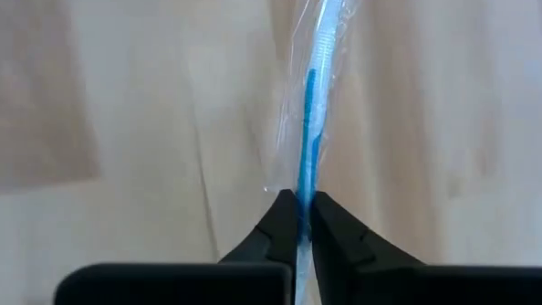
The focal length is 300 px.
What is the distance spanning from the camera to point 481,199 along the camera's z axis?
0.174 m

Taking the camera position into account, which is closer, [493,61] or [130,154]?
[130,154]

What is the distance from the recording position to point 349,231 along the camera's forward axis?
7.3cm

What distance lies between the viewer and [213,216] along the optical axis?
139 mm

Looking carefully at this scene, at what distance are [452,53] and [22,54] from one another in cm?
20.5

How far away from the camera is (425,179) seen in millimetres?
164

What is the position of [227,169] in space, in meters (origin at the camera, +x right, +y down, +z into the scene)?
(-0.020, 0.008, 0.139)

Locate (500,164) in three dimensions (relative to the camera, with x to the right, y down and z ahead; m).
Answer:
(0.138, 0.007, 0.175)

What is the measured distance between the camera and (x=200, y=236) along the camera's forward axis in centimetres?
13.8

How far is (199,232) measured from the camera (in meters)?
0.138

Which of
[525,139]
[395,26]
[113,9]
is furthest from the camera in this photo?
[525,139]

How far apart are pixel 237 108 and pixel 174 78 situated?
0.030 metres

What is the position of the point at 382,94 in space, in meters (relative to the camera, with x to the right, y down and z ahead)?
(0.059, -0.030, 0.155)

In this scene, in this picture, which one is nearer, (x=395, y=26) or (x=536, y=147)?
(x=395, y=26)

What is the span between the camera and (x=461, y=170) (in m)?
0.169

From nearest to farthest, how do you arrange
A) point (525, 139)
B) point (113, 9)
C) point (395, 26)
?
1. point (113, 9)
2. point (395, 26)
3. point (525, 139)

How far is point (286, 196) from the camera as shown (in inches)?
3.92

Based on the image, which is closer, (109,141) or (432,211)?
(109,141)

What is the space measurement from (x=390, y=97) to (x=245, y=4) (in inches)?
3.42

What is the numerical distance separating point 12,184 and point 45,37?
0.197 feet

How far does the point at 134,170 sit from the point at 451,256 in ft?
0.584

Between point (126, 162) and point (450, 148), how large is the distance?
0.169 m

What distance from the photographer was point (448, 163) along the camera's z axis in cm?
16.7
